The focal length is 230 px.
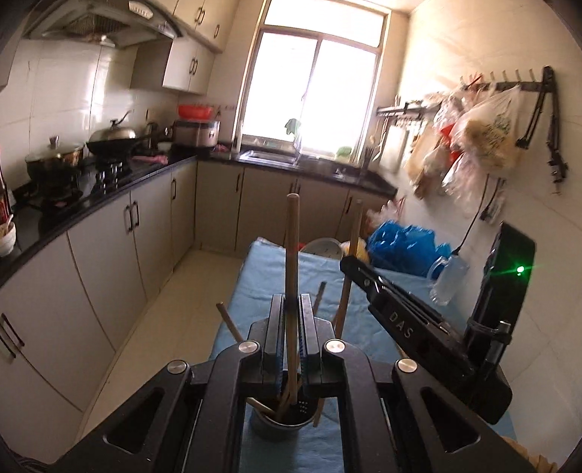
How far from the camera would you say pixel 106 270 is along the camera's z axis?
2.382ft

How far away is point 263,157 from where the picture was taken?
5.524ft

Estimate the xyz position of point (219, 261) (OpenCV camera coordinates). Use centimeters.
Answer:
(-55.0, 19.3, 173.0)

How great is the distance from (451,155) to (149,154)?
170.4 cm

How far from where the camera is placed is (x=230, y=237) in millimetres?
1770

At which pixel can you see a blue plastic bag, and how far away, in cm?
(403, 249), 89.9 cm

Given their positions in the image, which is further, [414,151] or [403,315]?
[414,151]

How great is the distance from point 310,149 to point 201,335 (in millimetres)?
1750

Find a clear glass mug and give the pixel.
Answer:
(446,279)

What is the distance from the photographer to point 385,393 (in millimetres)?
61

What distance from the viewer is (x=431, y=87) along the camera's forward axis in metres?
1.07

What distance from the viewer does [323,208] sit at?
1.61 m

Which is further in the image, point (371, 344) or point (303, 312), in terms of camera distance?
point (371, 344)

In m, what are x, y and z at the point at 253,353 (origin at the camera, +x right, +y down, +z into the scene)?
(-0.013, 0.042, 0.075)

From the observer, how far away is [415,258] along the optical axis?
0.85 m

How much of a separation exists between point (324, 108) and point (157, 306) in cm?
204.2

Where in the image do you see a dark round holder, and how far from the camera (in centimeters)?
(273,428), 20.3 centimeters

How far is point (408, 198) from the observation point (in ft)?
4.39

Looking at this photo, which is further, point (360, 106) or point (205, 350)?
point (360, 106)

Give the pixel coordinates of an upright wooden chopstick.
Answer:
(293,245)

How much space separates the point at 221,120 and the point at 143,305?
1645mm
